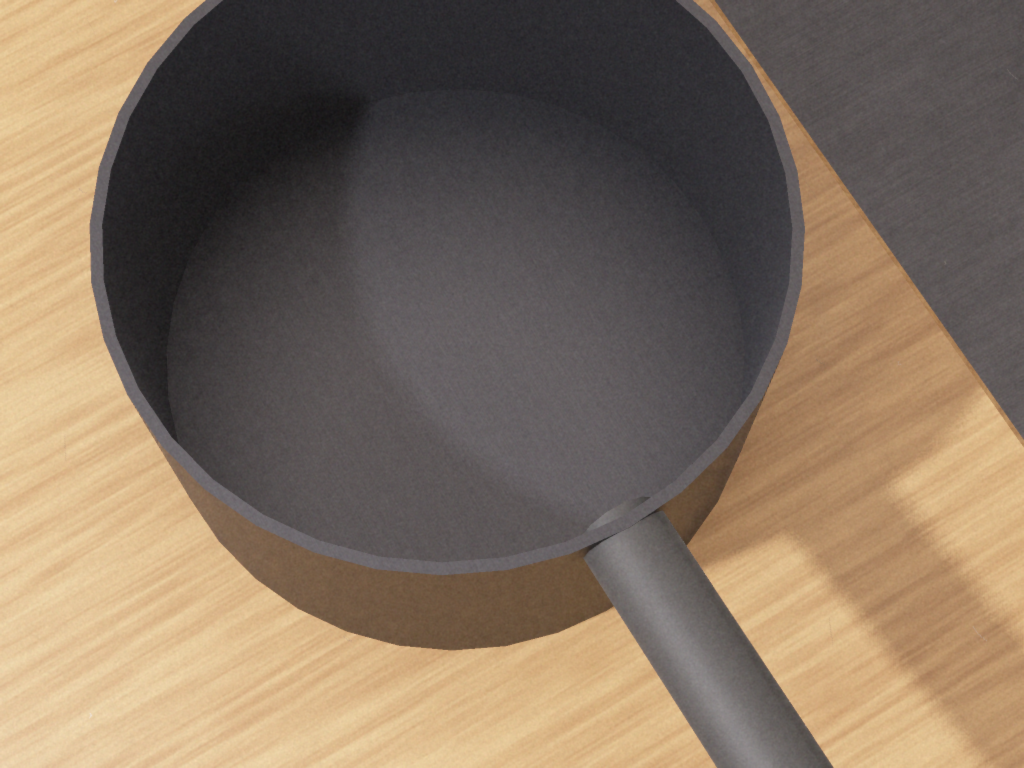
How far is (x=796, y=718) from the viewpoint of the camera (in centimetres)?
51.0

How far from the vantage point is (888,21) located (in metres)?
1.426

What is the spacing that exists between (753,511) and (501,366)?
79 mm

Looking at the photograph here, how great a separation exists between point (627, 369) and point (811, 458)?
0.056m

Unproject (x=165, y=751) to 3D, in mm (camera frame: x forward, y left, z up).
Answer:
(608, 91, -96)

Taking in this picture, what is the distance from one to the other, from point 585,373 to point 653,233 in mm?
46

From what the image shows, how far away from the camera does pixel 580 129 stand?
0.660 meters

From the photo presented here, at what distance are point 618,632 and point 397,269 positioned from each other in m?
0.118

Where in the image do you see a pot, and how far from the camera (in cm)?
(463, 316), 64.2 cm

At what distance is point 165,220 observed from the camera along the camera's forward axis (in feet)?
2.016

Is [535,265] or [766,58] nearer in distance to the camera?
[535,265]

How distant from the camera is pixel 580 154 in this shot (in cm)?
65.7

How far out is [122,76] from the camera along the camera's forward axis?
66.9cm

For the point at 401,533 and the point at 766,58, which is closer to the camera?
the point at 401,533

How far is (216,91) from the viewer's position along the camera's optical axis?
0.604 m

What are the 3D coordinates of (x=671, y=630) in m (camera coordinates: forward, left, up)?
(0.518, -0.036, -0.055)

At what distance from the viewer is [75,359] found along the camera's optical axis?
64.2 cm
